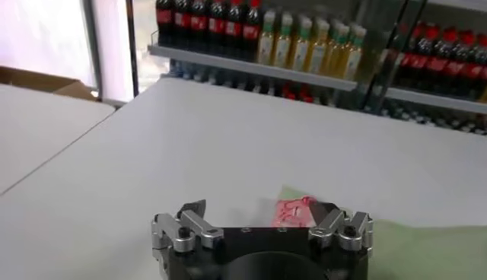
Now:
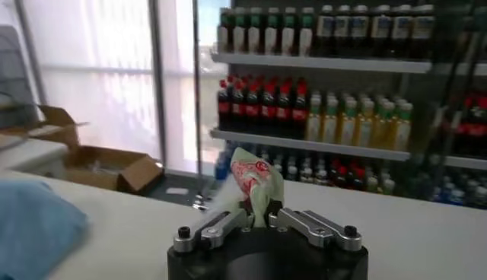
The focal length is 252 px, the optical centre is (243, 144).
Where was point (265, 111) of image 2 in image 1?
[213, 25]
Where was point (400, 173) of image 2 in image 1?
[346, 104]
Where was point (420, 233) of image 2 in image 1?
[358, 139]
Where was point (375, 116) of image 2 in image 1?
[329, 40]
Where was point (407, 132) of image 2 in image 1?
[357, 60]
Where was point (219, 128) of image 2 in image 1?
[159, 44]
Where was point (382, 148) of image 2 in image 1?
[331, 76]
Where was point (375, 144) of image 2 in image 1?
[326, 71]
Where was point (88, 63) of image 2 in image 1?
out of view
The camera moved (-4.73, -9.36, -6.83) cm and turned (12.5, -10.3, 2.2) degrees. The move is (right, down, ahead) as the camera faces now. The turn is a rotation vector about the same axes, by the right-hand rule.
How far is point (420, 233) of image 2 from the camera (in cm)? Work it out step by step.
Same point in image 1: (358, 139)
Lens distortion: small
With the camera's turn undone = (358, 139) rotated by (-12.5, 10.3, -2.2) degrees = (422, 191)
Disparity in y = 191 - 233 = -42 px
Pixels from centre = 191 - 144 = 47 px
Depth = (focal length · move down - pixels from centre · move ahead) / disparity = (252 · (-9.36) - 47 · (-6.83)) / (-42) = (-2358.72 - (-321.01)) / (-42) = -2037.71 / (-42) = 48.5 cm
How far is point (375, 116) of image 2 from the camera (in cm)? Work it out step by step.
Same point in image 1: (329, 40)
Lens distortion: small
With the camera's turn undone = (329, 40) rotated by (-12.5, 10.3, -2.2) degrees = (372, 91)
Disparity in y = 91 - 116 = -25 px
Pixels from centre = 91 - 144 = -53 px
Depth = (focal length · move down - pixels from centre · move ahead) / disparity = (252 · (-9.36) - (-53) · (-6.83)) / (-25) = (-2358.72 - 361.99) / (-25) = -2720.71 / (-25) = 108.8 cm
